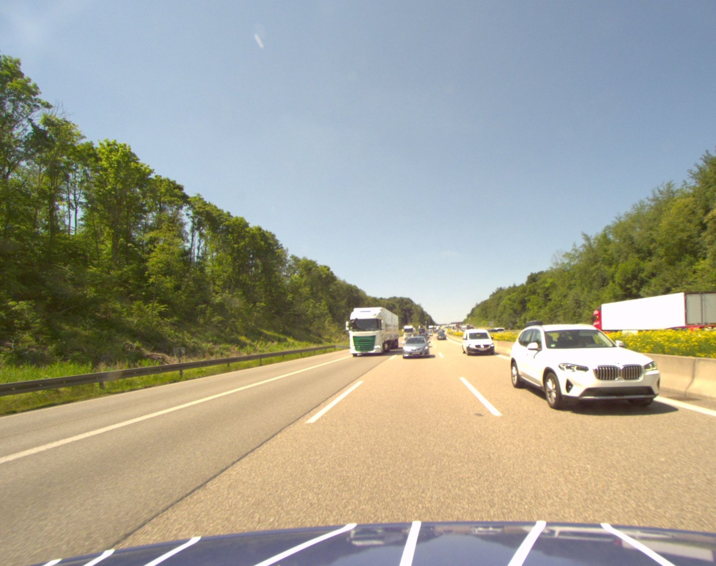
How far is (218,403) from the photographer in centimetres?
1049

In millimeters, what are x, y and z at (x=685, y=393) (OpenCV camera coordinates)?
(7185, 2349, 6762)

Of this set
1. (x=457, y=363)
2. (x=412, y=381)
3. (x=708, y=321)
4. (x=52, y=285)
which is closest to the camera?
(x=412, y=381)

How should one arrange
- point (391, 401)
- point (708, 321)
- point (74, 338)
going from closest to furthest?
point (391, 401) < point (708, 321) < point (74, 338)

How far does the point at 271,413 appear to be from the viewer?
8.44 m

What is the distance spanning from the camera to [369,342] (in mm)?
28534

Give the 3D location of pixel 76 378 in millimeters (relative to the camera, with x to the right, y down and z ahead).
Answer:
(-8927, 3222, 13250)

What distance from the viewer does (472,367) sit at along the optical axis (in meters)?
15.9

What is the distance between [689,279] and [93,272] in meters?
70.6

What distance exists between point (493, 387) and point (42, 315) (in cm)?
3599

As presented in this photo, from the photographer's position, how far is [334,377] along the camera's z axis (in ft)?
50.3

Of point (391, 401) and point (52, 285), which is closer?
point (391, 401)

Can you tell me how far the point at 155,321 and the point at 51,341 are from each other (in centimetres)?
1599

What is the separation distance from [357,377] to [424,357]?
1019cm

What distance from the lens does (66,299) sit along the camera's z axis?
138 feet

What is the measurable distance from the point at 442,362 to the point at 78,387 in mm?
14877

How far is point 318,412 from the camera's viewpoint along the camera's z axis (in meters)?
8.23

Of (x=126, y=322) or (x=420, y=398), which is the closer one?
(x=420, y=398)

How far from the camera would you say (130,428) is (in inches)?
313

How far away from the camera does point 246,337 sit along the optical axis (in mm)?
59845

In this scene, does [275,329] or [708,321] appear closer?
[708,321]

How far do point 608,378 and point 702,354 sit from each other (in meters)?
2.75

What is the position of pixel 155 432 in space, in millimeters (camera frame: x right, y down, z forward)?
(-3744, 2868, 7318)
